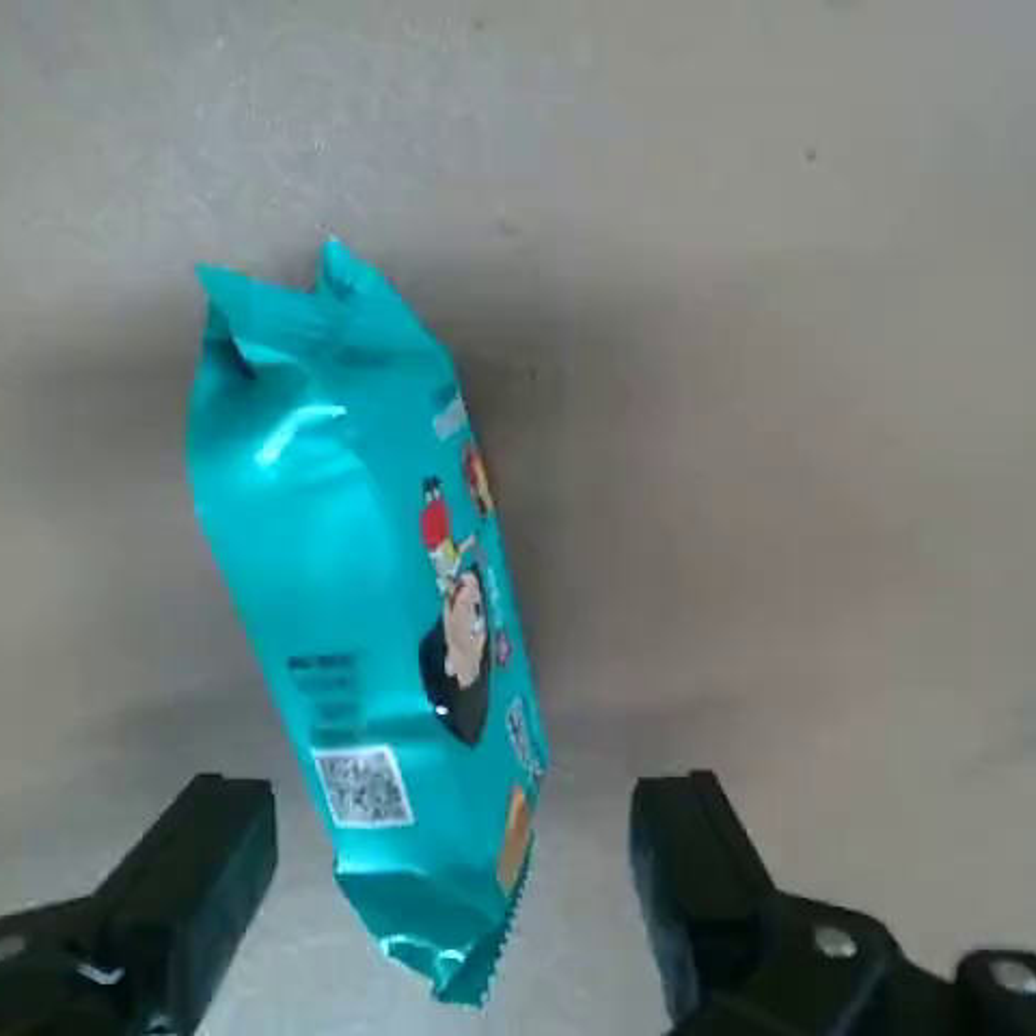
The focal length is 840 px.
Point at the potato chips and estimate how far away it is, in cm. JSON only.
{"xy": [365, 629], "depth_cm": 12.6}
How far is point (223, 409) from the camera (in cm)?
11.8
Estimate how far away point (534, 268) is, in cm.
16.1
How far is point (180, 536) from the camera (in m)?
0.165
